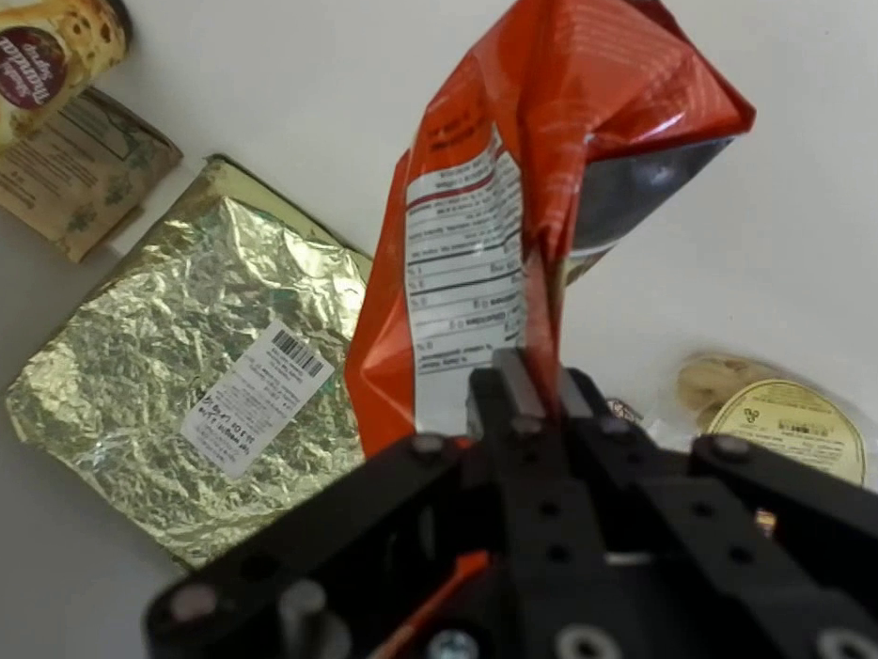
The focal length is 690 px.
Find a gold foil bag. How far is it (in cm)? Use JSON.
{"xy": [234, 267], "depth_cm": 53.3}
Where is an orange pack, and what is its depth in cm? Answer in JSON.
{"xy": [581, 112], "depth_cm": 14.2}
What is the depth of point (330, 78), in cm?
42.5
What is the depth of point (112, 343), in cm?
50.7
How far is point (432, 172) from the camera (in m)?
0.178
